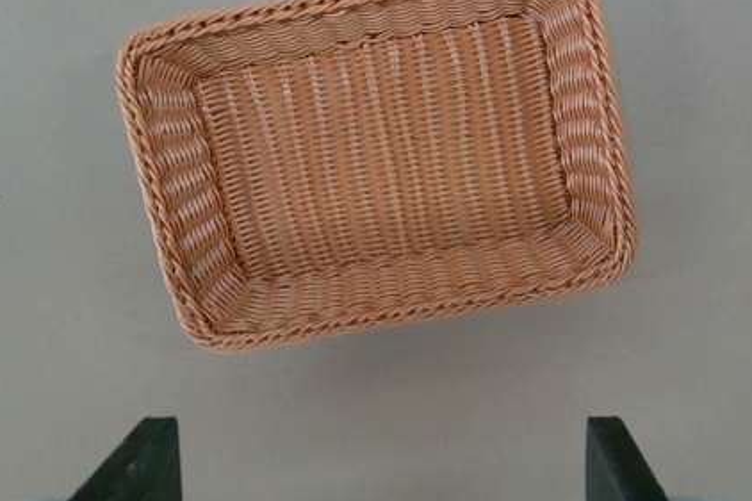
Depth-wise, along the approach, the yellow basket at x=392, y=150 lies in front of the fingers by thirty-eight centimetres.
